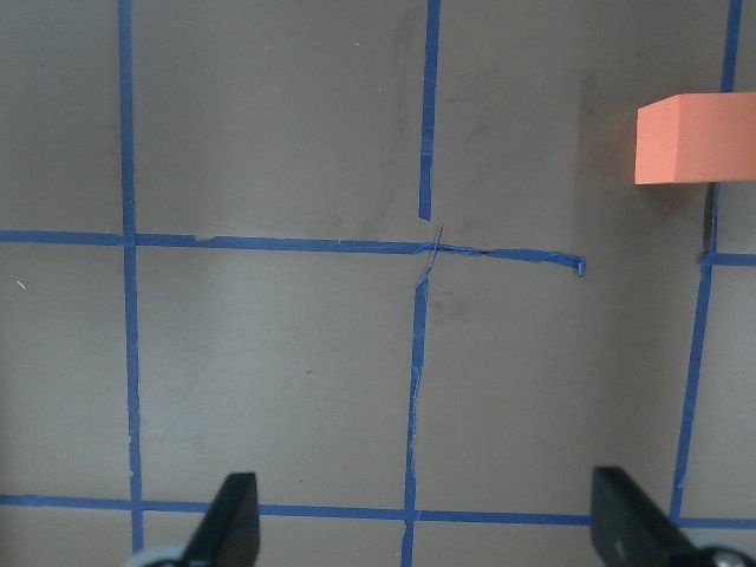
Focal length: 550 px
Determine whether the orange block is positioned to the right of the gripper in the frame.
=> Yes.
How much approach distance remains between the fingertips and the orange block?
=> 24.0 centimeters or so.
Vertical offset of the orange block w.r.t. gripper axis, tool frame.
=> The orange block is 13.6 centimeters up.
